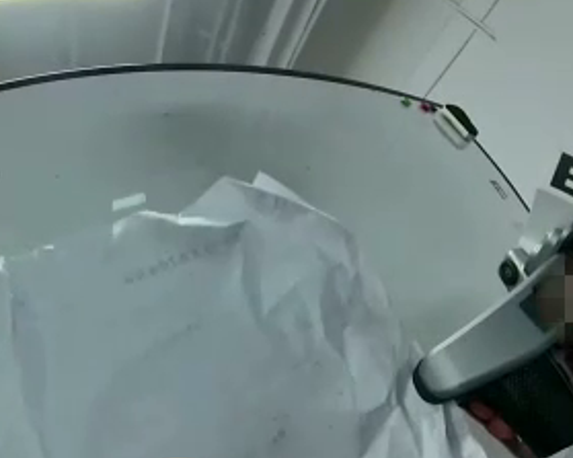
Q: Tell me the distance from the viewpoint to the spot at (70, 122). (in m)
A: Approximately 0.340 meters.
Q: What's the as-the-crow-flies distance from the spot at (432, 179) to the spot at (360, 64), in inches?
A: My estimate is 58.0 inches.
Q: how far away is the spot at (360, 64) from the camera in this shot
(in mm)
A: Roughly 1819 millimeters.
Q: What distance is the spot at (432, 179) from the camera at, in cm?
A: It's roughly 60.8 centimeters from the lens.
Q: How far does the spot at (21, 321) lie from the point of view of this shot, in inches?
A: It's roughly 6.6 inches from the lens.
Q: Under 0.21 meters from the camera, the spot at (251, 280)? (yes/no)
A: no
